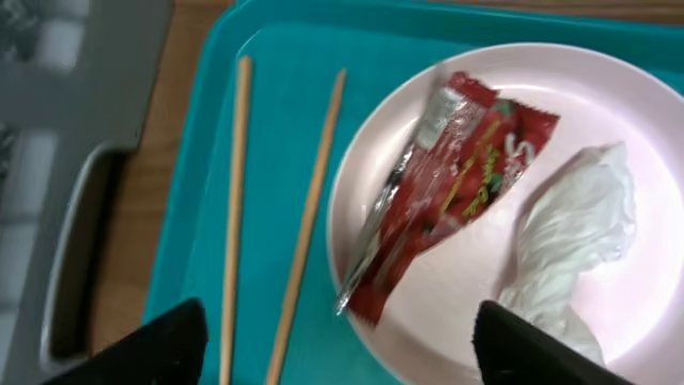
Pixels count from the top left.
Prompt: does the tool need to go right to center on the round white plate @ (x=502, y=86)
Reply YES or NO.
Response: YES

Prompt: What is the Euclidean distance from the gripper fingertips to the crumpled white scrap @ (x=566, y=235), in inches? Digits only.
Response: 5.4

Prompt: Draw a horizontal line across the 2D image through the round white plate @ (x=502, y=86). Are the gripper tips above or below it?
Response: below

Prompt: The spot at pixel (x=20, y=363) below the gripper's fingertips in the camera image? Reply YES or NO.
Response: YES

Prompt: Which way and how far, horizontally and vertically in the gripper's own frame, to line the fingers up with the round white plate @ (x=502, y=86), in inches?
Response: right: 3.2, up: 1.9

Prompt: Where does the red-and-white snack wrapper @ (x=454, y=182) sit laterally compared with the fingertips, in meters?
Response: right: 0.057

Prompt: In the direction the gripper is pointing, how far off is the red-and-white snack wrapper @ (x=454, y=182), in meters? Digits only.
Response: 0.088

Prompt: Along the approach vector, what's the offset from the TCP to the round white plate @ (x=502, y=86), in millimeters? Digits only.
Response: 109

